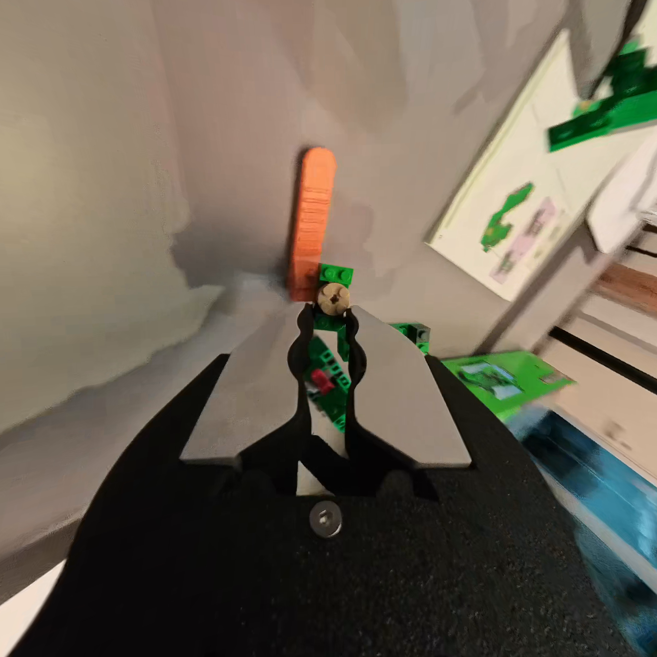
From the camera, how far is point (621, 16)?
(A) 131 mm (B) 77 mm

(B)

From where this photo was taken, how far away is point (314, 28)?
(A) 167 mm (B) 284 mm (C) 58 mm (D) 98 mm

(D)

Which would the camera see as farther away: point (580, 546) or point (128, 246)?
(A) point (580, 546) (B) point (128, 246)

(A)

